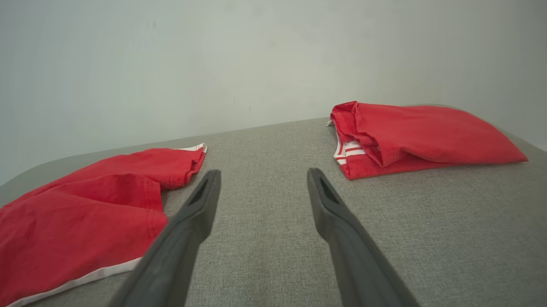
**Range to pixel (78, 242)?**
0.196 m

**Tell me the distance between pixel (78, 242) and the folded red shirt at (422, 135).**
0.374 m

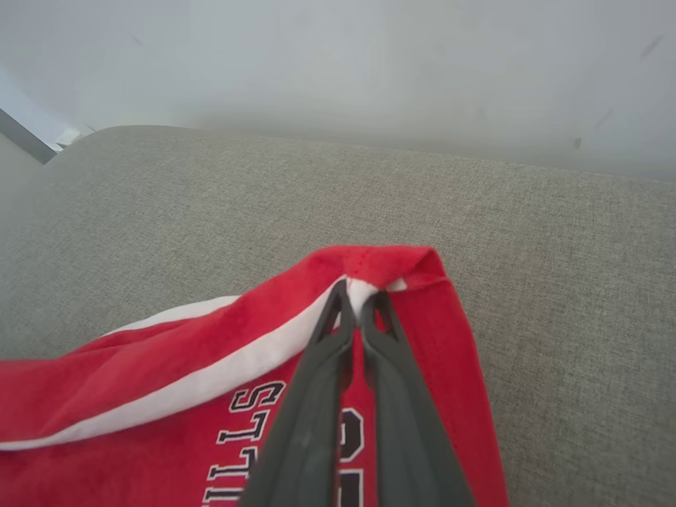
**Range to the pale wall at (412, 71)?**
0.258 m

**Tell me the distance between the pale wall at (412, 71) and pixel (443, 65).**
0.025 m

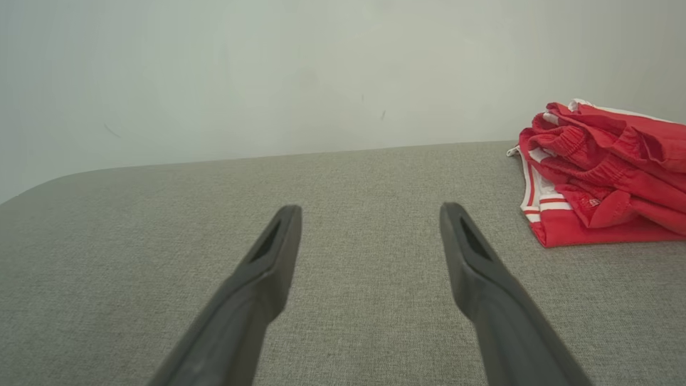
**Range to the garment at (646, 185)?**
0.215 m

**Tell me the distance between pixel (339, 180) and the garment at (646, 185).**
0.268 m

